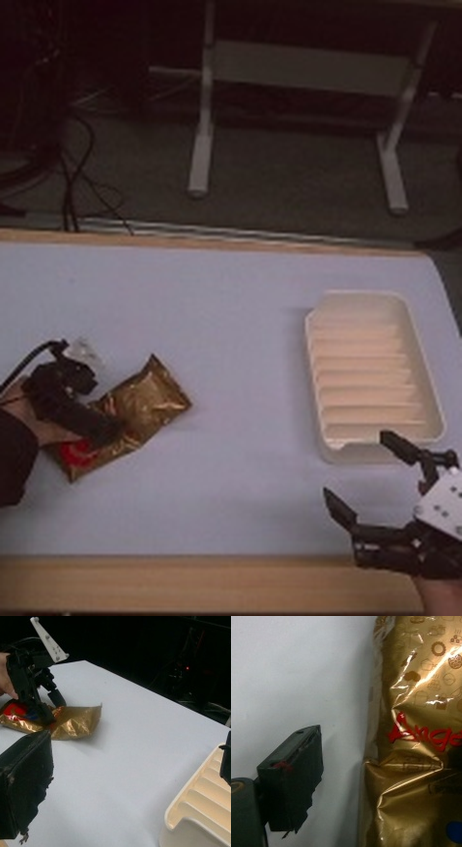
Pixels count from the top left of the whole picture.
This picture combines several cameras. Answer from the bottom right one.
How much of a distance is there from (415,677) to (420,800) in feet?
0.156

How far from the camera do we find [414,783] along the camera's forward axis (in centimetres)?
7.5

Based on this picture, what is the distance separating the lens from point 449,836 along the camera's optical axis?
66 millimetres

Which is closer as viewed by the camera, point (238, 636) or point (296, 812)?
point (296, 812)

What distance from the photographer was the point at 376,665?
8.7cm

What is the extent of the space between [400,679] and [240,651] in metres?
0.093

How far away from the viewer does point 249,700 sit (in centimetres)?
11.8

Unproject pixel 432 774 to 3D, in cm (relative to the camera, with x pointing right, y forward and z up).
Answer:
(3.2, 7.5, -1.6)

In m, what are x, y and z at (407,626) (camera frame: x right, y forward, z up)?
(0.025, 0.084, 0.043)

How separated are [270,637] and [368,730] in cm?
8.5

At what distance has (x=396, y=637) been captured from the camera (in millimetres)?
84

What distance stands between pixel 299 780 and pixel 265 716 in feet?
0.182

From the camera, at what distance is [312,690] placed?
117mm

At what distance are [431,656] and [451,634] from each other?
1.3 centimetres

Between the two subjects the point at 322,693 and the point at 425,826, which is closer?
the point at 425,826

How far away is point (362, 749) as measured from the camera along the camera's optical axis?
0.351 feet

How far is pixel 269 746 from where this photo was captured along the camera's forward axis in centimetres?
11.0

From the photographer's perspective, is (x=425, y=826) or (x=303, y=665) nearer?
(x=425, y=826)

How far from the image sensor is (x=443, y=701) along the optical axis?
0.076 metres

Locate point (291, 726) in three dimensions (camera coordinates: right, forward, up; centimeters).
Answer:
(-2.7, 11.2, 0.3)
